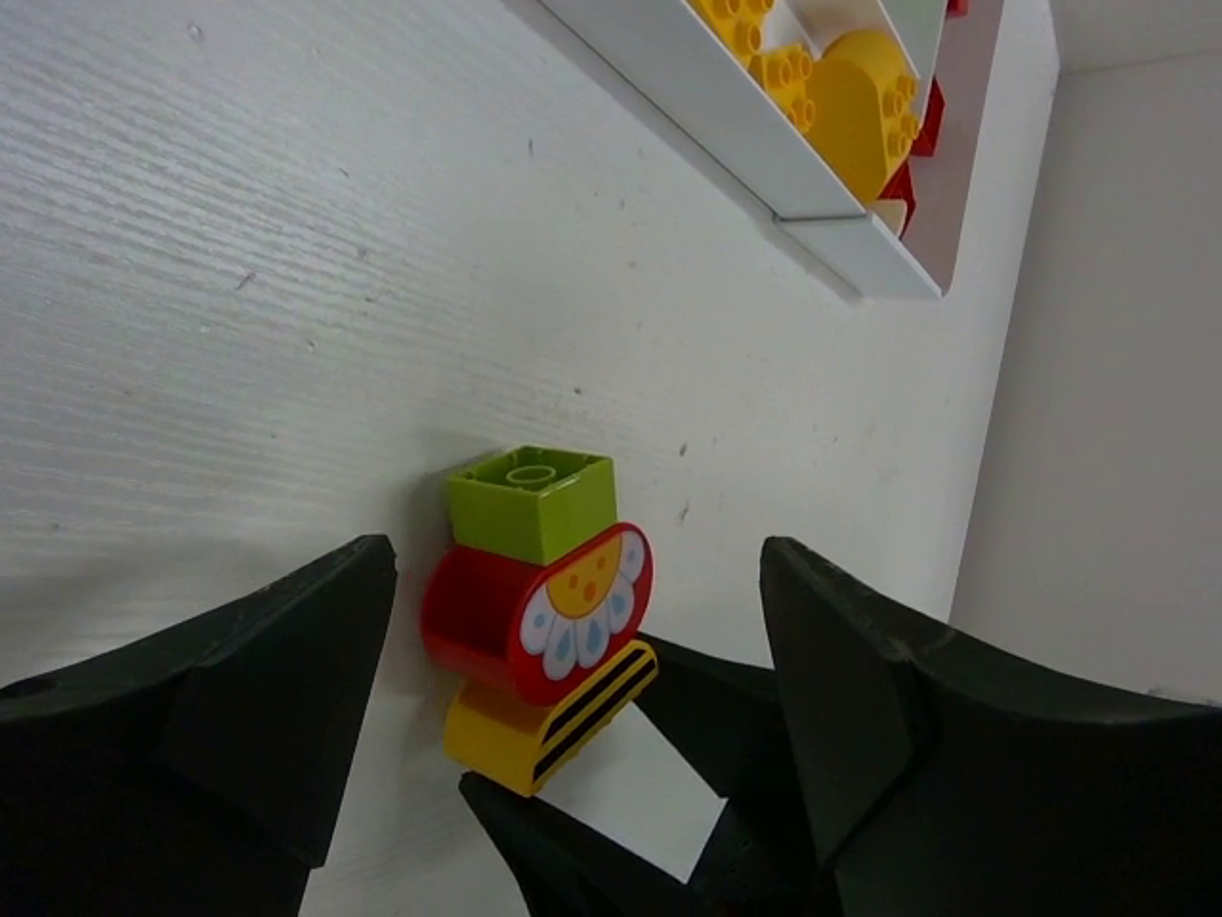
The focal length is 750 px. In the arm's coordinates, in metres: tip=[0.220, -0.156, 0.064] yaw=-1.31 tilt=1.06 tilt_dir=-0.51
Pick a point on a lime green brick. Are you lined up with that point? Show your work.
Lime green brick: pixel (527, 505)
Going straight down, the gripper lands at: (390, 500)
Gap right in the picture: about 0.014 m
Gap up in the picture: about 0.001 m
Picture right, in the arm's axes = (cos(yaw), sin(yaw)) = (cos(-1.31), sin(-1.31)) = (0.258, -0.966)
Picture up, in the arm's axes = (-sin(yaw), cos(yaw)) = (0.966, 0.258)
Move = gap right * picture right + gap up * picture up = 0.014 * (0.258, -0.966) + 0.001 * (0.966, 0.258) = (0.005, -0.013) m
New position = tip + move = (0.220, -0.156) + (0.005, -0.013) = (0.225, -0.169) m
Length of the move = sqrt(0.005^2 + (-0.013)^2) = 0.014 m
Lined up (within 0.02 m)? 0.014 < 0.02, so yes
